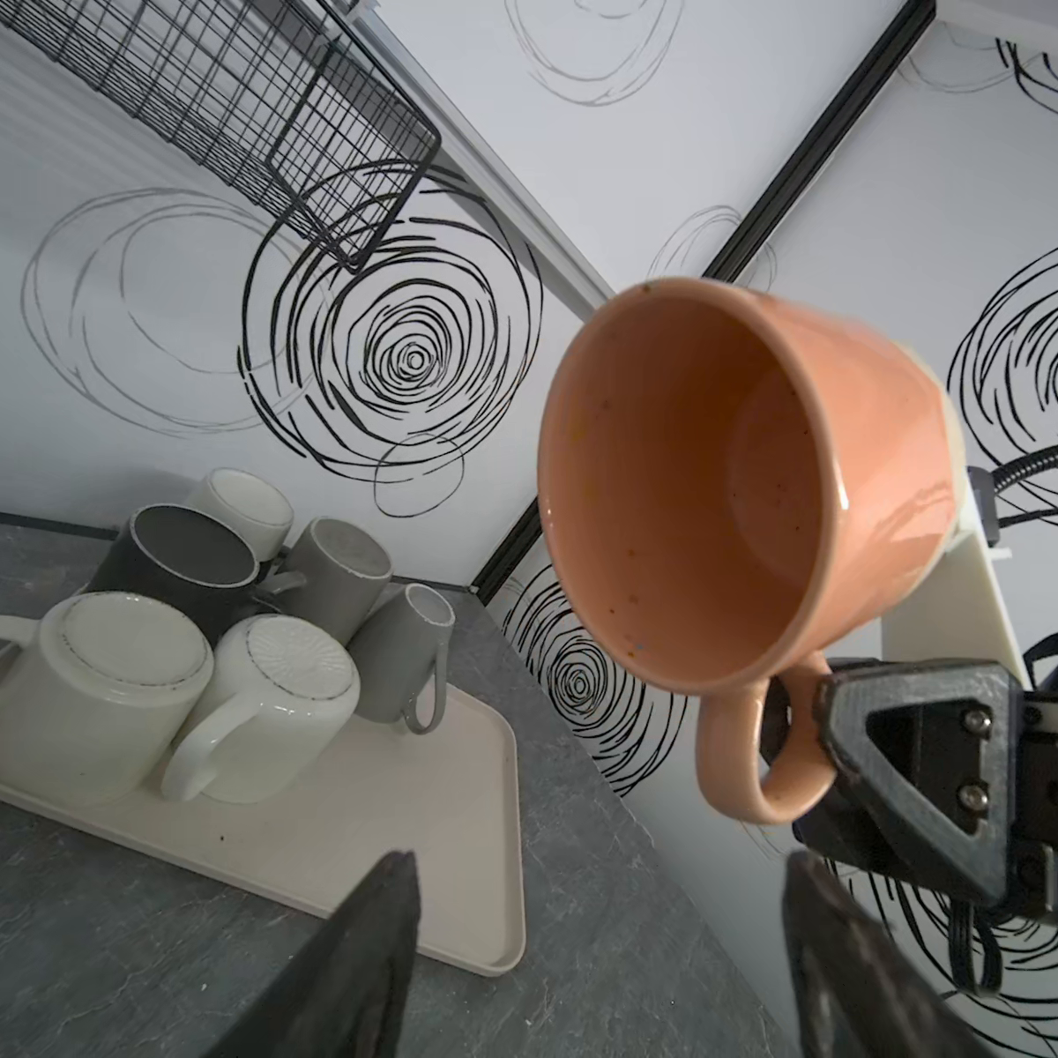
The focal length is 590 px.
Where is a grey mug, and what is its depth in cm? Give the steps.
Position in the image: (398, 644)
Edges: (391, 722), (405, 586)
Size in the image = sqrt((405 - 391)^2 + (722 - 586)^2) = 137 px
Real size ≈ 11.9 cm
Depth = focal length * real size / size in the image = 590 * 11.9 / 137 = 51.2 cm
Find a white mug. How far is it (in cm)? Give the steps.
Position in the image: (80, 718)
Edges: (54, 605), (98, 803)
Size in the image = sqrt((98 - 54)^2 + (803 - 605)^2) = 203 px
Real size ≈ 10.5 cm
Depth = focal length * real size / size in the image = 590 * 10.5 / 203 = 30.5 cm
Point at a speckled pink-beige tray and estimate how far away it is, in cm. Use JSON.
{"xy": [391, 787], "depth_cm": 48.5}
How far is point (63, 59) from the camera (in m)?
0.341
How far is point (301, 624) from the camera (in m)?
0.422
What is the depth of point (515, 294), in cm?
65.2
